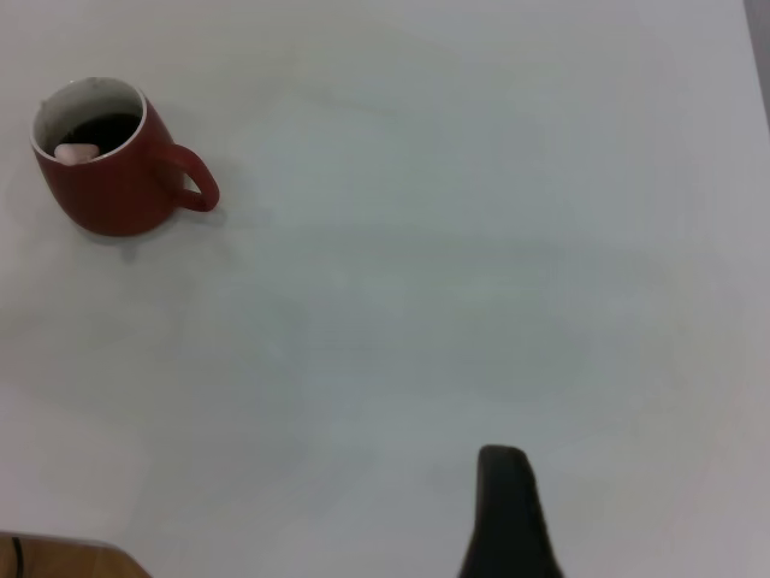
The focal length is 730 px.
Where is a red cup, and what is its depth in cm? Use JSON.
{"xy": [122, 193], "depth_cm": 52.2}
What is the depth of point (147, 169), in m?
0.518
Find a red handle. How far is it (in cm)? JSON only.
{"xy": [201, 201], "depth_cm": 55.5}
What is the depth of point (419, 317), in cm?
53.8
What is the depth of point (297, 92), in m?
0.643
